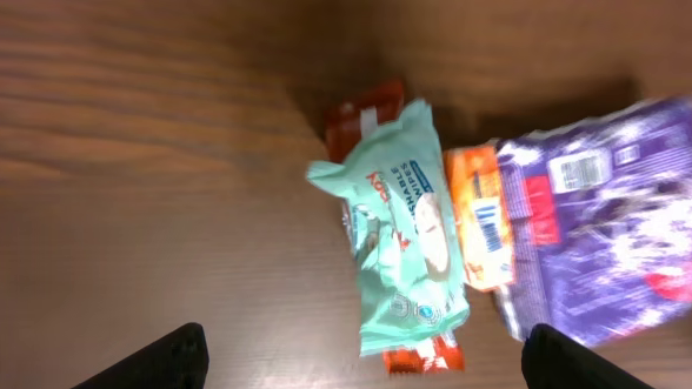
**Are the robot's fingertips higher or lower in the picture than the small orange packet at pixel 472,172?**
In the picture, the robot's fingertips appear lower than the small orange packet at pixel 472,172.

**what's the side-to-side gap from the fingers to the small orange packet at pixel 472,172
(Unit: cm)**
5.4 cm right to line up with the small orange packet at pixel 472,172.

